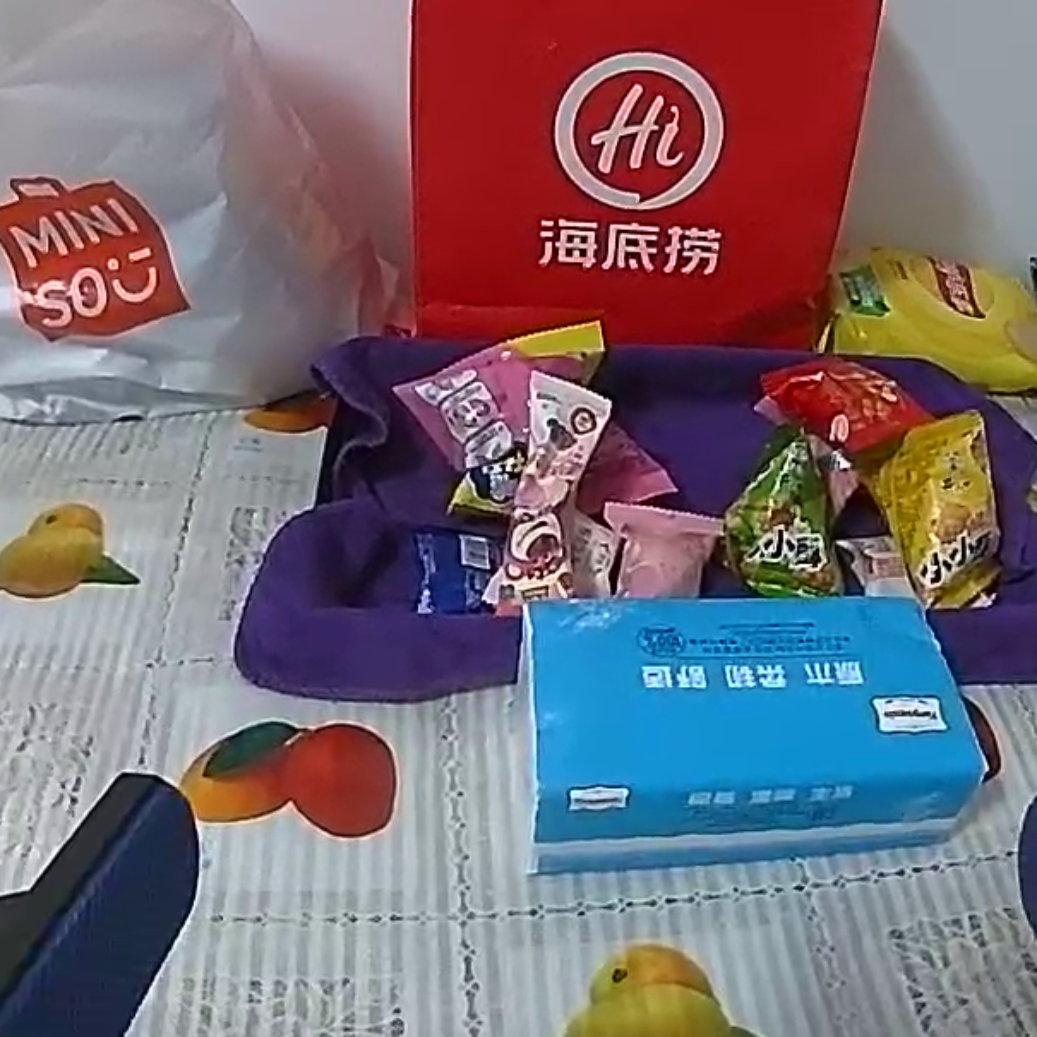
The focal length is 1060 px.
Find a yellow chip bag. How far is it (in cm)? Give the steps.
Pixel: (936, 497)
Edge pixels: (890, 532), (995, 498)
Apparent span = √((995 − 890)² + (532 − 498)²) = 110 px
True span ≈ 4.8 cm
Depth = focal length × true span / apparent span = 1060 × 4.8 / 110 = 46.3 cm
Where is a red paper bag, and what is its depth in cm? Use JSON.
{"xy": [641, 72], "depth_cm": 48.3}
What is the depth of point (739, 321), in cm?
57.2
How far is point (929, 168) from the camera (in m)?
0.668
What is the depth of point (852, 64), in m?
0.482
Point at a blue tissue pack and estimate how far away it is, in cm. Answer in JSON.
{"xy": [717, 729], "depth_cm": 33.7}
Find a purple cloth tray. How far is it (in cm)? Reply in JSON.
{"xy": [328, 621], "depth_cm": 39.1}
